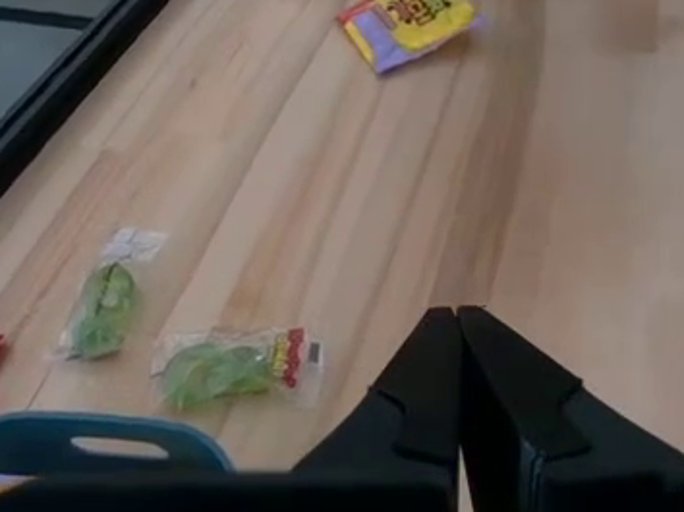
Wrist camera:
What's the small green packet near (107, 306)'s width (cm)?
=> 2.7
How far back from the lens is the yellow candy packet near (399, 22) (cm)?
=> 40.3
